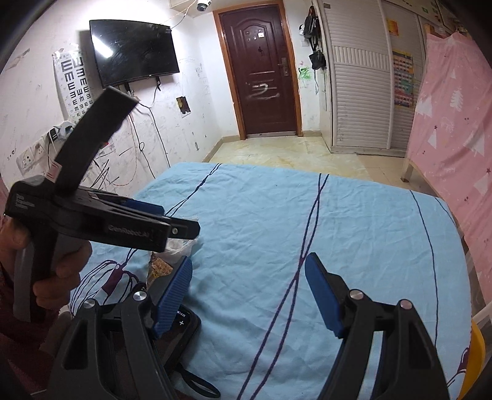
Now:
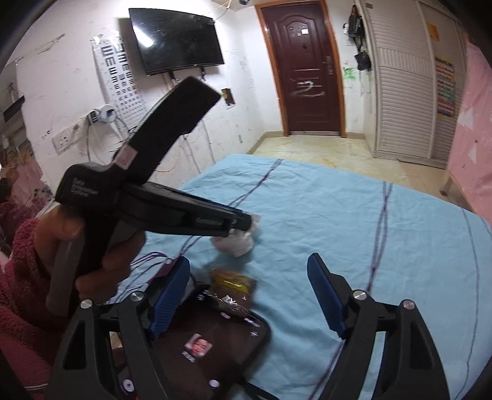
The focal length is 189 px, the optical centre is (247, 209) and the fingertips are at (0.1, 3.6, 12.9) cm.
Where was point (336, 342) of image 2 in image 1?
[263, 331]
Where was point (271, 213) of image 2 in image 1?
[205, 215]
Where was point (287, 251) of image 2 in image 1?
[217, 249]
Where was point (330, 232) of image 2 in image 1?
[258, 227]
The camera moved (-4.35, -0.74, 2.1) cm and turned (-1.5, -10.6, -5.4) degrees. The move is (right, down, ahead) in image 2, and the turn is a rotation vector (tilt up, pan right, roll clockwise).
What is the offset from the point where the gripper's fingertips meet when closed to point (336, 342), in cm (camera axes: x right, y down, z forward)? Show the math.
Same point in image 1: (263, 331)
Lens distortion: too large to triangulate
Depth ≈ 11.2 cm
Right of the camera ≈ 7.2 cm
Down from the camera ≈ 10.7 cm
From the fingertips = (right, down, depth) − fingertips = (7.2, 10.7, 11.2) − (0.1, 3.6, 12.9) = (7.1, 7.1, -1.7) cm
Between the fingers? no
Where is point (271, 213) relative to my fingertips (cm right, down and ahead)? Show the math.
Same point in image 1: (205, 215)
Lens distortion: small
Without the rotation = (205, 215) rotated by (1.5, 10.6, 5.4) degrees = (240, 208)
Parallax in x = 240 − 271 = -31 px
Pixels from centre = 240 − 247 = -7 px
Depth = (focal length × move right − pixels from centre × move ahead) ÷ parallax = (189 × (-4.35) − (-7) × 2.1) ÷ (-31) = (-822.15 − (-14.7)) ÷ (-31) = -807.45 ÷ (-31) = 26.0 cm
Right of the camera = (x − centre x) × depth ÷ focal length = (271 − 247) × 26.0 ÷ 189 = 3.3 cm
Down from the camera = (y − centre y) × depth ÷ focal length = (213 − 209) × 26.0 ÷ 189 = 0.6 cm
From the fingertips = (right, down, depth) − fingertips = (3.3, 0.6, 26.0) − (0.1, 3.6, 12.9) = (3.2, -3.0, 13.1) cm
Between the fingers? no
